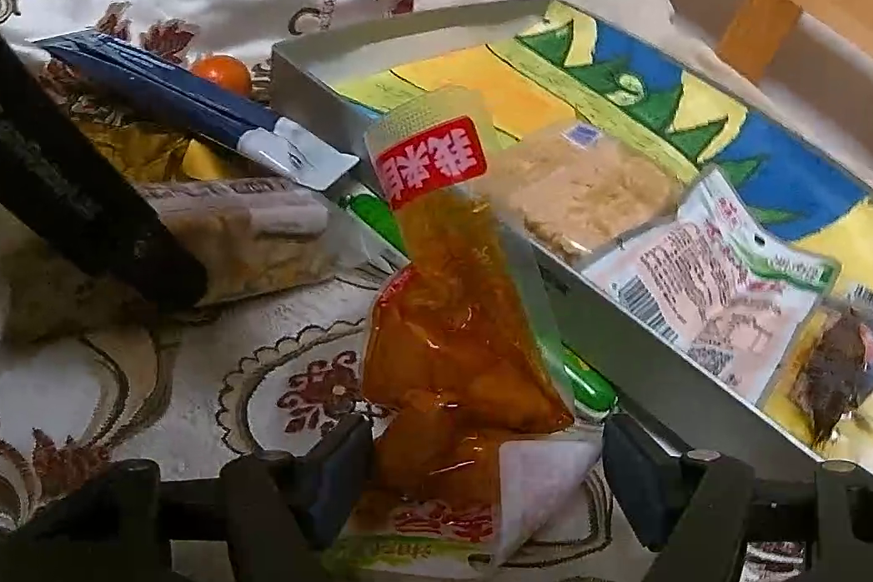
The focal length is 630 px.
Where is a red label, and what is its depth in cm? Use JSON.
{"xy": [446, 153], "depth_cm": 13.0}
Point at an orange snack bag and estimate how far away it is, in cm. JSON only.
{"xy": [450, 357], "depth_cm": 14.5}
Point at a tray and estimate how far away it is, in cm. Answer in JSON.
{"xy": [664, 387], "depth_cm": 20.9}
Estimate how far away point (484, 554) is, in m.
0.123
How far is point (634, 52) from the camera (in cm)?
42.1
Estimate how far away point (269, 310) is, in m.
0.212
